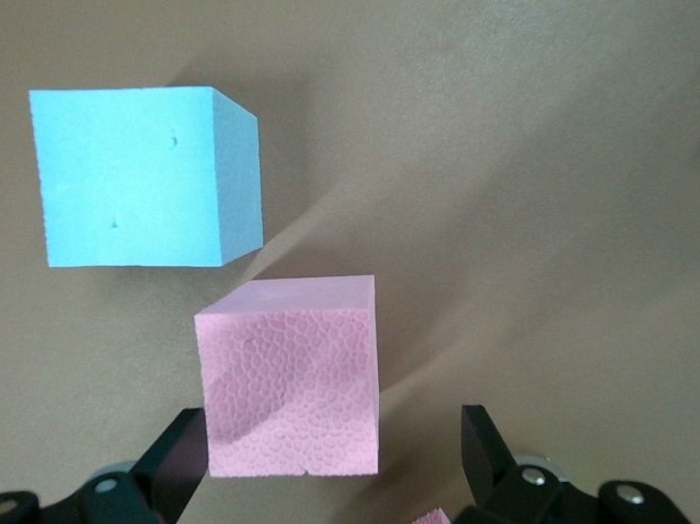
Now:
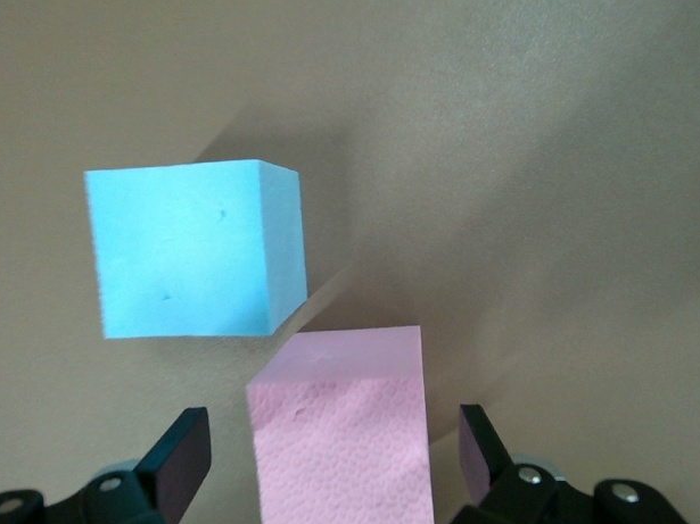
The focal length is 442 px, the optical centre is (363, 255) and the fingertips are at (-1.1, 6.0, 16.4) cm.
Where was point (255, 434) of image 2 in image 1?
[203, 364]
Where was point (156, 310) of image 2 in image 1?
[103, 239]
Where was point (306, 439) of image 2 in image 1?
[255, 368]
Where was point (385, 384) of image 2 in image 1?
[333, 315]
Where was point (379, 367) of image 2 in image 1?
[329, 302]
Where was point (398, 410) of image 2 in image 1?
[346, 340]
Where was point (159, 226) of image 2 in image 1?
[108, 152]
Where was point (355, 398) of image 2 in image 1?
[304, 328]
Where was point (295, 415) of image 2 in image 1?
[244, 345]
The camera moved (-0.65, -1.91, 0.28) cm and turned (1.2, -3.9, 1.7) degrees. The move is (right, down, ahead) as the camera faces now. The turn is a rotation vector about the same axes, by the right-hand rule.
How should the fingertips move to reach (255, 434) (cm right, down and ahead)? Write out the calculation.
Match in image 1: (203, 364)
Lens distortion: small
Without the rotation = (203, 364) rotated by (-1.2, 3.9, -1.7) degrees = (239, 376)
Disparity in y = 376 - 434 = -58 px
Pixels from centre = 376 - 255 = 121 px
Depth = (focal length · move down - pixels from centre · move ahead) / disparity = (442 · (-1.91) - 121 · 0.28) / (-58) = (-844.22 - 33.88) / (-58) = -878.1 / (-58) = 15.1 cm
Right of the camera = (x - centre x) · depth / focal length = (255 - 363) · 15.1 / 442 = -3.7 cm
Down from the camera = (y - centre y) · depth / focal length = (434 - 255) · 15.1 / 442 = 6.1 cm
Offset = (right, down, depth) - fingertips = (-3.7, 6.1, 15.1) - (-1.1, 6.0, 16.4) = (-2.6, 0.1, -1.3) cm
Would closing now pinch that exact spot? maybe
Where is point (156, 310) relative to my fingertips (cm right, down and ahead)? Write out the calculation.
Match in image 1: (103, 239)
Lens distortion: small
Without the rotation = (103, 239) rotated by (-1.2, 3.9, -1.7) degrees = (142, 256)
Disparity in y = 256 - 310 = -54 px
Pixels from centre = 256 - 255 = 1 px
Depth = (focal length · move down - pixels from centre · move ahead) / disparity = (442 · (-1.91) - 1 · 0.28) / (-54) = (-844.22 - 0.28) / (-54) = -844.5 / (-54) = 15.6 cm
Right of the camera = (x - centre x) · depth / focal length = (156 - 363) · 15.6 / 442 = -7.3 cm
Down from the camera = (y - centre y) · depth / focal length = (310 - 255) · 15.6 / 442 = 1.9 cm
Offset = (right, down, depth) - fingertips = (-7.3, 1.9, 15.6) - (-1.1, 6.0, 16.4) = (-6.2, -4.1, -0.8) cm
Would closing now pinch that exact spot? no
